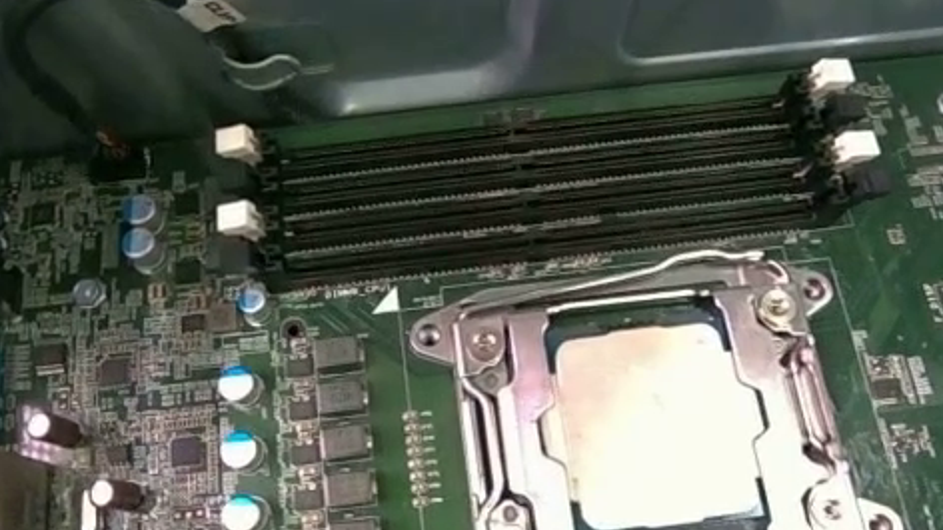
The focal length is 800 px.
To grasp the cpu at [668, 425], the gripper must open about 4.9 cm.
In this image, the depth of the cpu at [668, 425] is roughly 17.6 cm.
